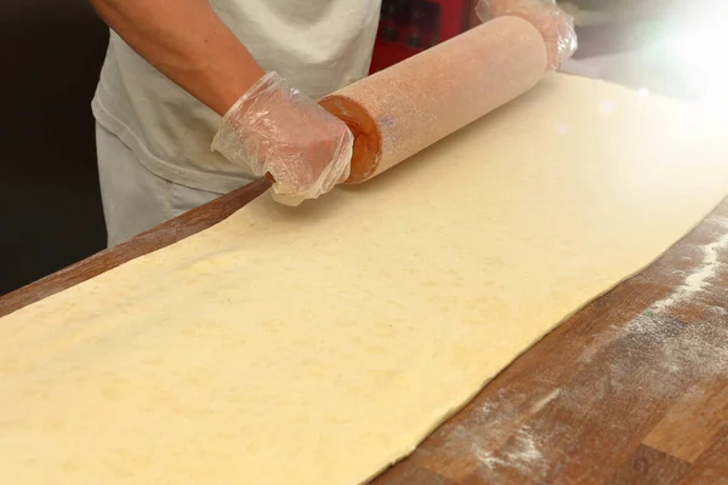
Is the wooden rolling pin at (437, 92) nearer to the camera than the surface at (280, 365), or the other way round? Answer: the surface at (280, 365)
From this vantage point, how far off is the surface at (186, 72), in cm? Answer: approximately 128.8 cm
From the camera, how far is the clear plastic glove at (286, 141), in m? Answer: approximately 1.288 m
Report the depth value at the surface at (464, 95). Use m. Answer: approximately 1.457 m
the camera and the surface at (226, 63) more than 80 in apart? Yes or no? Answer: no
